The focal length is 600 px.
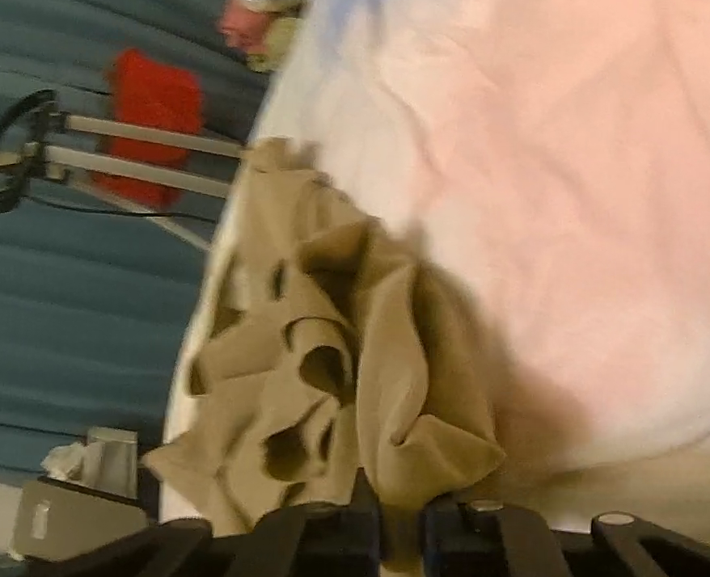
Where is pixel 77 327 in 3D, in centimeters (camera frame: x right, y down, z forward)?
(-90.8, 11.2, 180.8)

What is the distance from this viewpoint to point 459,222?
0.237 meters

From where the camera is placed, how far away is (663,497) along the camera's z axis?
12.6cm

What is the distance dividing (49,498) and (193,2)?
1363mm

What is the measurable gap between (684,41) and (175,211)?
3.993ft

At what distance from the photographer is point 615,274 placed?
0.158 metres

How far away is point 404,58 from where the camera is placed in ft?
1.024

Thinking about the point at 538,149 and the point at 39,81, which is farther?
the point at 39,81

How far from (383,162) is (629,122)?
0.530 feet

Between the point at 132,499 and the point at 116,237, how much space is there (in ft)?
2.518

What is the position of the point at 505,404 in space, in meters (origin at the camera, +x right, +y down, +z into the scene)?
(0.048, 0.037, 0.187)

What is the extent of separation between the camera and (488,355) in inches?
7.94

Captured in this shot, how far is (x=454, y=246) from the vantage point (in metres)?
0.236

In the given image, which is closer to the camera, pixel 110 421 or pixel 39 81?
pixel 39 81

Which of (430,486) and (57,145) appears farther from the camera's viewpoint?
(57,145)

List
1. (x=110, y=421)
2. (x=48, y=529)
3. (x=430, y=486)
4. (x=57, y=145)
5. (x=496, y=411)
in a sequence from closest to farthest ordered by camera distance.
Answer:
(x=430, y=486) → (x=496, y=411) → (x=57, y=145) → (x=48, y=529) → (x=110, y=421)

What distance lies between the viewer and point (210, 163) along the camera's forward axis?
1277 mm

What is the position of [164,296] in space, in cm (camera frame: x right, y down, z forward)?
(-60.4, 2.0, 183.7)

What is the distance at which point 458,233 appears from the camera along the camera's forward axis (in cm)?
23.6

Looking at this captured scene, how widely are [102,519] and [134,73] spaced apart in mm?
1104

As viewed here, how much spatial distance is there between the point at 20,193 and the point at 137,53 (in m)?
0.384

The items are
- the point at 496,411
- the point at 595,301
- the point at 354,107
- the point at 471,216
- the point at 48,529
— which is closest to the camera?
the point at 595,301

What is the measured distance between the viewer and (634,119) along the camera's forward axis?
0.161 m
